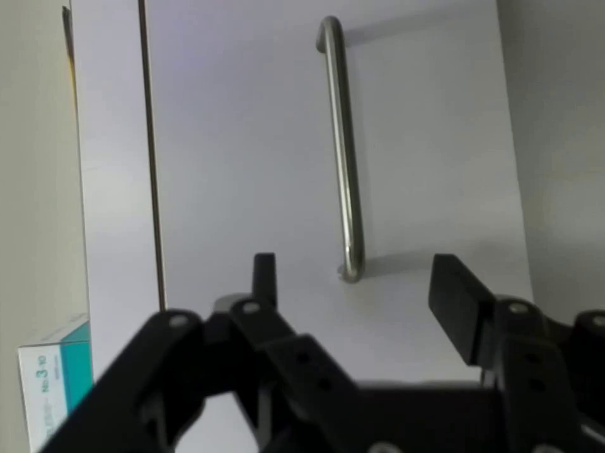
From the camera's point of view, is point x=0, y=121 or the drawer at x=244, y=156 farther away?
point x=0, y=121

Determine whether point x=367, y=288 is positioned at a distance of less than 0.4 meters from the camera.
yep

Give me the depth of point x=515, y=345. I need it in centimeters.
10.3 centimeters

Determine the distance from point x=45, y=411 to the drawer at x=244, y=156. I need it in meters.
0.187 meters

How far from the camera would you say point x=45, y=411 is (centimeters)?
24.9 centimeters

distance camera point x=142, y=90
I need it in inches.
9.4 inches

